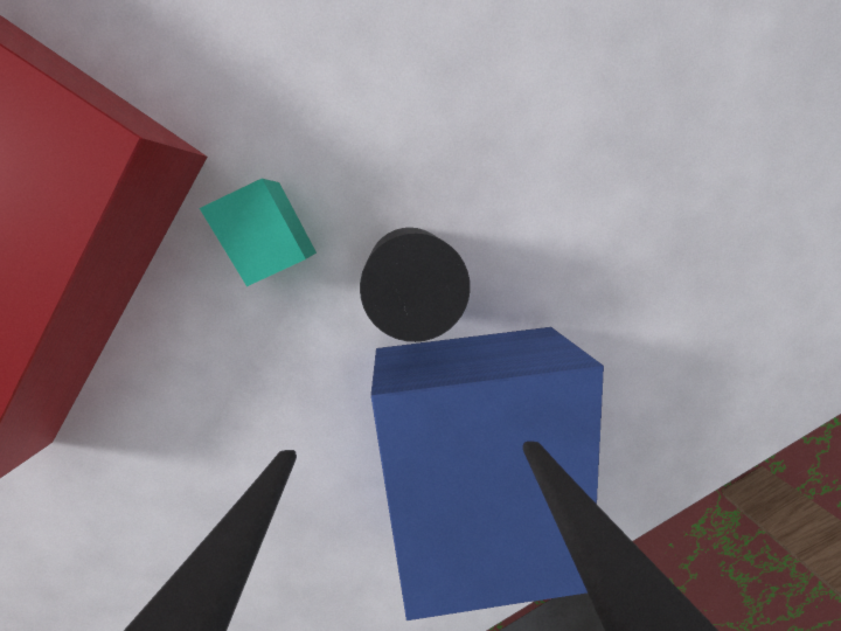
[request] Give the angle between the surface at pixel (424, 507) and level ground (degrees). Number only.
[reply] 0
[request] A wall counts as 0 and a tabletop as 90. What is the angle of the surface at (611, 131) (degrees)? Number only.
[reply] 90
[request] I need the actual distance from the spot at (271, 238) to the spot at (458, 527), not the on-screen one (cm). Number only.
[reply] 14.9
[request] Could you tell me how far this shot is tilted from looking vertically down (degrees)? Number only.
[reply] 17
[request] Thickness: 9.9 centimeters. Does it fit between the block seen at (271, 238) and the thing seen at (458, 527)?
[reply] no
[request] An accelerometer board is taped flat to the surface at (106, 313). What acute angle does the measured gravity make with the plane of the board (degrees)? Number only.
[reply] 0
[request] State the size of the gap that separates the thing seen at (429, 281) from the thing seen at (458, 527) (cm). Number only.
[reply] 1.8
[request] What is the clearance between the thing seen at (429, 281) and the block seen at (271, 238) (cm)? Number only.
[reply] 2.5
